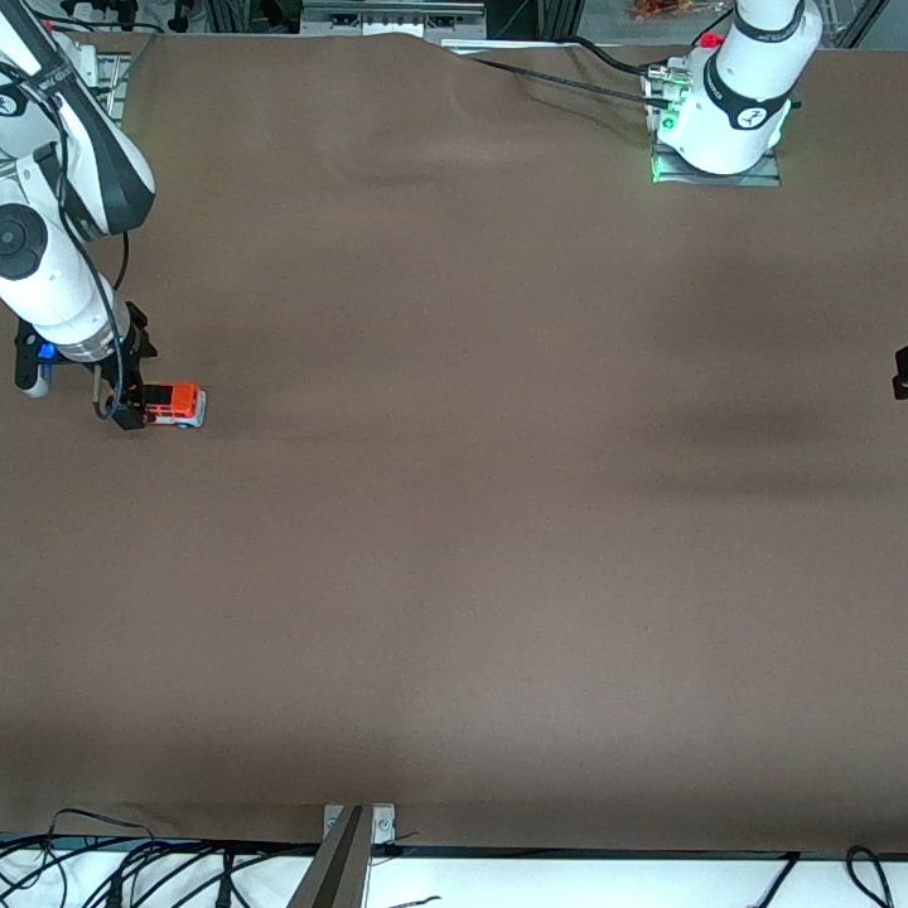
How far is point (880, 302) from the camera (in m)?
1.18
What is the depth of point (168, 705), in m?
1.00
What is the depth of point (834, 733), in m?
0.99
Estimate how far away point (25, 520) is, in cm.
107.7
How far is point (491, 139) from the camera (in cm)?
124.3
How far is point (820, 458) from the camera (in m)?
1.10
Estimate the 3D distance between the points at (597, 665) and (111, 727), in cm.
59.9
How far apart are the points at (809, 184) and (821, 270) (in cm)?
14.6
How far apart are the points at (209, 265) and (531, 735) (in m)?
0.78
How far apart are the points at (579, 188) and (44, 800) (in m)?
1.10
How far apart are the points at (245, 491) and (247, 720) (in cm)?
29.1
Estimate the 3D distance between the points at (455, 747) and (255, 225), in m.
0.78
